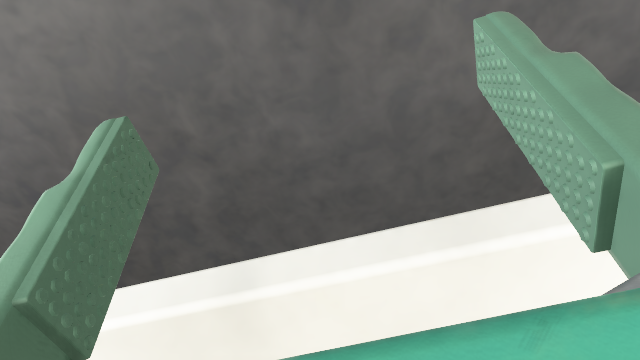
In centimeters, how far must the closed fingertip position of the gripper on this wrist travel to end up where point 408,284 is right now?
13.6

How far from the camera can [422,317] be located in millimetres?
259

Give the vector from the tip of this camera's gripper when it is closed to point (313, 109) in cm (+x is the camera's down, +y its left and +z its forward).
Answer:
(-6.5, 0.3, 45.4)

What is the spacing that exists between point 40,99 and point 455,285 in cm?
56.5

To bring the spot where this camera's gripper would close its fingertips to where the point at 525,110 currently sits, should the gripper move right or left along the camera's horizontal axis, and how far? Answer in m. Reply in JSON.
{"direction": "right", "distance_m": 0.051}

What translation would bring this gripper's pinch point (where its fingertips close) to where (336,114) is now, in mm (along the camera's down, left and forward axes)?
(-60, -27, 459)

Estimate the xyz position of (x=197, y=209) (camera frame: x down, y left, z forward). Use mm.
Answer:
(44, 182, 700)

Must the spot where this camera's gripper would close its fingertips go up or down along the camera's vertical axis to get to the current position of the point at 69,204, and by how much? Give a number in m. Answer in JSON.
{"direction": "down", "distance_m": 0.030}

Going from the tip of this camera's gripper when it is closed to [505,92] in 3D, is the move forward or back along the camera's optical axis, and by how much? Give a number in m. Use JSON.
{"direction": "back", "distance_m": 0.027}

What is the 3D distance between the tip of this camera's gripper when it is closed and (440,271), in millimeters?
133

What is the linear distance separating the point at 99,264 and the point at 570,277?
0.222 meters

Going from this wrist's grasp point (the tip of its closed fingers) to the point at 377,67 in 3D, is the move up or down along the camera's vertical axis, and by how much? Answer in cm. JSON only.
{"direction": "up", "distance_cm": 11.1}

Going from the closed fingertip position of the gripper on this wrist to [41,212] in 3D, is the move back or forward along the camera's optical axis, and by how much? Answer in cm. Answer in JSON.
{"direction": "back", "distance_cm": 3.3}

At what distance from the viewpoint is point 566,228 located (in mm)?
222

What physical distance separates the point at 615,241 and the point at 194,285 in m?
0.225

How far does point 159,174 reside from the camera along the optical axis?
660 mm

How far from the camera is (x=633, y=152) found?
0.247 ft

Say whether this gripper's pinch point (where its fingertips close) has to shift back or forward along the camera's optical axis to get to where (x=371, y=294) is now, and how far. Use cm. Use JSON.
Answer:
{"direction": "forward", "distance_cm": 10.3}

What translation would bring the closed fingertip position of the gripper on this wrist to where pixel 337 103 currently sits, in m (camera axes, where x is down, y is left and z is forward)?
(-0.072, -0.027, 0.449)

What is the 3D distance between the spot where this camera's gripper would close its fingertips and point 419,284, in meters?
0.138
